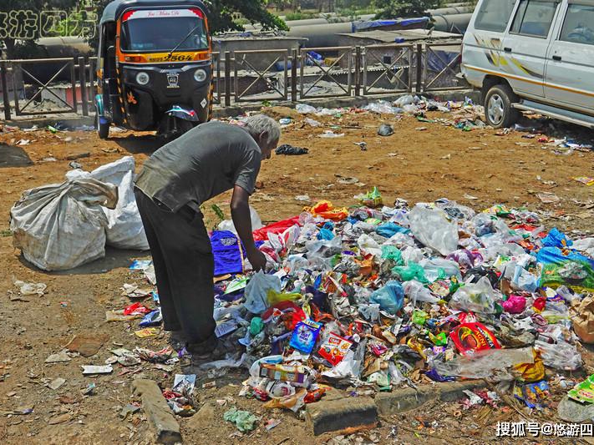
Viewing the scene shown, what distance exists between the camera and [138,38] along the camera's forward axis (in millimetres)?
10245

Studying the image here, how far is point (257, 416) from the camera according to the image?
4087 mm

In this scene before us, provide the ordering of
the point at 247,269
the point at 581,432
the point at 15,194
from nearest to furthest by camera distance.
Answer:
the point at 581,432, the point at 247,269, the point at 15,194

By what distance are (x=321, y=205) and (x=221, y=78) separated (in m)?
9.37

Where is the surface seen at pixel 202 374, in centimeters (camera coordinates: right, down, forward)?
(-58, 93, 447)

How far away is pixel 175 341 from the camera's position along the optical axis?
481 cm

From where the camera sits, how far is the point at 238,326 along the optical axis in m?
4.86

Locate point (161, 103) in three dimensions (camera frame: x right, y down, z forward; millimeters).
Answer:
(-1886, -1653, 10226)

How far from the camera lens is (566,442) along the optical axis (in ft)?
13.2

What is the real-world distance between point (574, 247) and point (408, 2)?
23.8m

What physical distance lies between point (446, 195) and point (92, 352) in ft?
15.8

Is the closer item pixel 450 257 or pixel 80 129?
pixel 450 257

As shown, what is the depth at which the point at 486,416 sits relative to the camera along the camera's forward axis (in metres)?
4.19

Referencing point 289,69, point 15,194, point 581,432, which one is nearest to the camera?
point 581,432

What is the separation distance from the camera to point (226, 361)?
180 inches

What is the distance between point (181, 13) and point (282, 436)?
25.7 ft

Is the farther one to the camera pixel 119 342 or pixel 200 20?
pixel 200 20

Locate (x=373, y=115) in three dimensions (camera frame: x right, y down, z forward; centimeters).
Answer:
(143, -198, 1367)

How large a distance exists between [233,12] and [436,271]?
16.4 m

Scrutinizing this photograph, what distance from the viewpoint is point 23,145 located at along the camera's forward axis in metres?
11.2

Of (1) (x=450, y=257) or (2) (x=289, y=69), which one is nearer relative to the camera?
(1) (x=450, y=257)

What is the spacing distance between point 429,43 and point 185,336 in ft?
43.2

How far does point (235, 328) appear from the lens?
15.8 ft
